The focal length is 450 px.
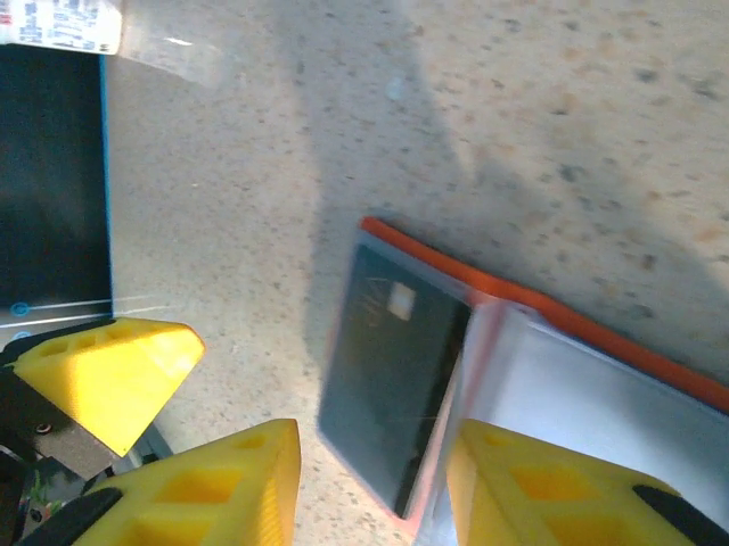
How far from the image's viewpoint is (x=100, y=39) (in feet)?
1.33

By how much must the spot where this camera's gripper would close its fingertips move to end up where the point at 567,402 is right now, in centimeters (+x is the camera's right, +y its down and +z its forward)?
(4.7, -0.4, 1.4)

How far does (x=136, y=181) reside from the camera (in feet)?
1.37

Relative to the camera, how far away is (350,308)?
168 mm

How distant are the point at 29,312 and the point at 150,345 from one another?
1.601 ft

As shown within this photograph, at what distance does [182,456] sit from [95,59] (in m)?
0.61

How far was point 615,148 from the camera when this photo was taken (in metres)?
0.10

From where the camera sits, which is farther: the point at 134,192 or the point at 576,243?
the point at 134,192

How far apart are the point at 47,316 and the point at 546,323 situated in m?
0.62

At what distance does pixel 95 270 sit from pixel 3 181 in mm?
137

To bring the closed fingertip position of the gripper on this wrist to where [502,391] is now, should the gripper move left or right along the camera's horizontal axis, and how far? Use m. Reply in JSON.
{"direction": "right", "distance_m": 0.036}

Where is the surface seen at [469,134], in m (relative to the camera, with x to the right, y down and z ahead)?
(0.032, -0.044, 0.136)

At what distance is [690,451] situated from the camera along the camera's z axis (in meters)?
0.09

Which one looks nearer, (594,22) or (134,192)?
(594,22)

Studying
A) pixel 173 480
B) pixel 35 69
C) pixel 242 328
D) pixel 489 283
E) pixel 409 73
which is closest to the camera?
pixel 173 480

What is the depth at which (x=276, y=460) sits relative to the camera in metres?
0.07

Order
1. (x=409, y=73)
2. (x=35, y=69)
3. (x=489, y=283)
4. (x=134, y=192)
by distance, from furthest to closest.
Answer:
(x=35, y=69), (x=134, y=192), (x=409, y=73), (x=489, y=283)

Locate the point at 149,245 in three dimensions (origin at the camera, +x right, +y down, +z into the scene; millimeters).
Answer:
(-194, -29, 398)

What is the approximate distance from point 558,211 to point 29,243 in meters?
0.61

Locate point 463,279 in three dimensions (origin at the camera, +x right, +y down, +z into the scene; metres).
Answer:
(0.029, 0.001, 0.133)

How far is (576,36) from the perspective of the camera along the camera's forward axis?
110mm

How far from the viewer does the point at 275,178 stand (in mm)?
224

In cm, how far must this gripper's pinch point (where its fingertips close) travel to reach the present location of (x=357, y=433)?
8.2

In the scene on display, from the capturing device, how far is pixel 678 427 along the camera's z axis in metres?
0.09

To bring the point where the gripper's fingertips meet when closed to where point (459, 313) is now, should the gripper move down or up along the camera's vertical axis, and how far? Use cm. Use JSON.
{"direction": "up", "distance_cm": 2.4}

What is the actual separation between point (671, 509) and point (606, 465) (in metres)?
0.01

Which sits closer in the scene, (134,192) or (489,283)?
(489,283)
